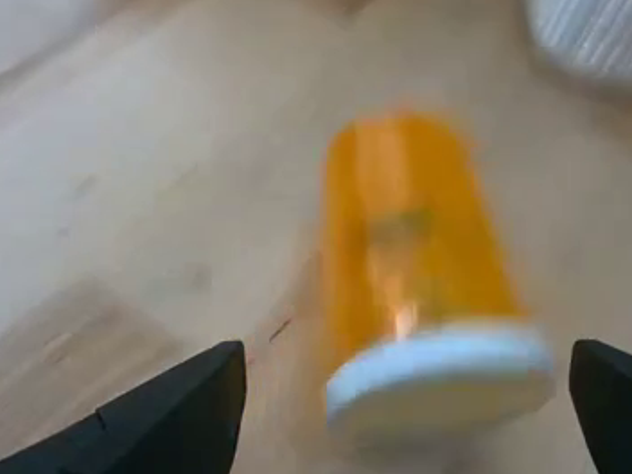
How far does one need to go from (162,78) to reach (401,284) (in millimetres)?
111

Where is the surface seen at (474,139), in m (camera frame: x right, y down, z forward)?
(0.052, -0.032, 0.188)

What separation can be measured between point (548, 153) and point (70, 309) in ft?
0.494

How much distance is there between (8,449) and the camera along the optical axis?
0.120 meters

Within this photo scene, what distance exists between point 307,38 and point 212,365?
0.465 ft

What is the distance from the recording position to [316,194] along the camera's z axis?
16.6cm

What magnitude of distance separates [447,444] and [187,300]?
7.1cm

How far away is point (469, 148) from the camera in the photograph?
185 mm

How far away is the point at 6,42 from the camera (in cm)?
18.1

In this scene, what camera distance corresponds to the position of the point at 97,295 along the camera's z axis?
14.1cm

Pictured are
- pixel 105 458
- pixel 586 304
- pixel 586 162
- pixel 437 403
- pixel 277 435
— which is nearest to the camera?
pixel 105 458

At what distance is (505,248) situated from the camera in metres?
0.165

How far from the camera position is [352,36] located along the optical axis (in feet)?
0.679

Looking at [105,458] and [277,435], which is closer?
[105,458]

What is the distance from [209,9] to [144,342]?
0.121 m

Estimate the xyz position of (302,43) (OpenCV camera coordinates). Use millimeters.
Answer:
(-4, -65, 201)

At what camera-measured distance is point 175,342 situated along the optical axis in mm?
137

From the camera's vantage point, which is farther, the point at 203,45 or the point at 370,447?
the point at 203,45

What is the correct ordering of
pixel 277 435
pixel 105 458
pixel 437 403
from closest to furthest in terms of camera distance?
pixel 105 458, pixel 437 403, pixel 277 435

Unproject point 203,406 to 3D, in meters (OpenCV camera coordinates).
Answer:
(-0.016, 0.024, 0.084)

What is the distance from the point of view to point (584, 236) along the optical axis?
0.565 ft

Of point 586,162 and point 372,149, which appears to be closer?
point 372,149

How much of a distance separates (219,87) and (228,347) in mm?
106
